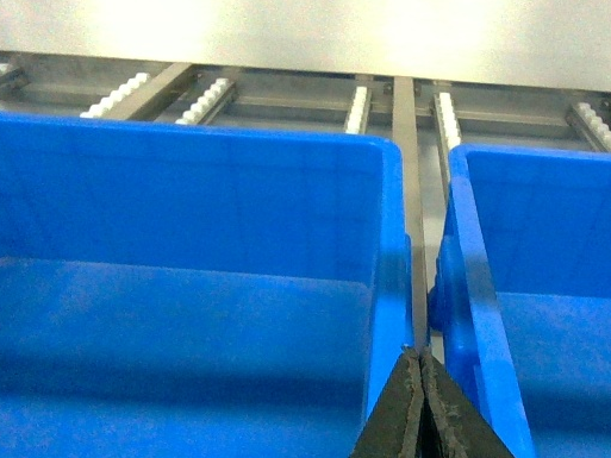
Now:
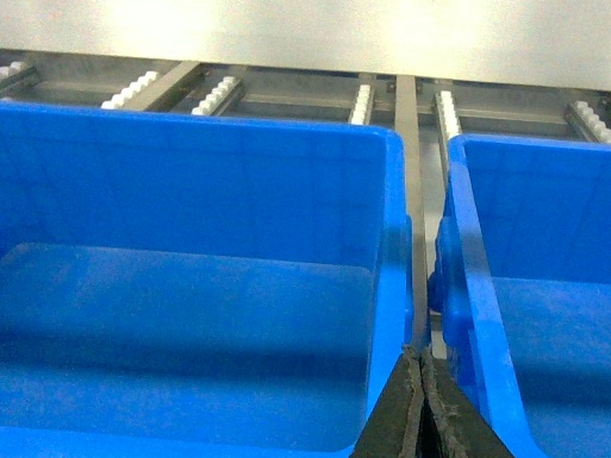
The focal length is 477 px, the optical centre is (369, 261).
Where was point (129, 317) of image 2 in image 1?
[112, 338]
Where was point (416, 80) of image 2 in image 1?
[414, 81]
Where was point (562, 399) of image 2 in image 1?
[571, 425]
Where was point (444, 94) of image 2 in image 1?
[443, 96]
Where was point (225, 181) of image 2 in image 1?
[213, 194]
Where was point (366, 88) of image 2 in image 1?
[362, 90]
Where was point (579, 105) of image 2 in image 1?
[581, 106]
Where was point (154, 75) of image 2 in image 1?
[144, 77]
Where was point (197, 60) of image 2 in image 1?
[189, 61]
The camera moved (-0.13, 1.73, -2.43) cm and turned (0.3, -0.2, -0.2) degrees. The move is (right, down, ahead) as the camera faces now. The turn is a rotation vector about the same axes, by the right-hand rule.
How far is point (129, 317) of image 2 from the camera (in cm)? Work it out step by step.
In image 1: (112, 338)
Lens distortion: small
Without the rotation = (112, 338) rotated by (-0.3, 0.2, 0.2) degrees = (114, 340)
Shift in y = 340 - 317 = 23 px
Pixels from centre = 340 - 261 = 79 px
Depth = (focal length · move down - pixels from centre · move ahead) / shift = (477 · 1.73 - 79 · (-2.43)) / 23 = (825.21 - (-191.97)) / 23 = 1017.18 / 23 = 44.2 cm
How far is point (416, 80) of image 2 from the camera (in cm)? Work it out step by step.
In image 1: (414, 81)
Lens distortion: small
Without the rotation = (414, 81) rotated by (-0.3, 0.2, 0.2) degrees = (416, 84)
Shift in y = 84 - 80 = 4 px, too small to triangulate
Estimated depth ≈ 100.1 cm
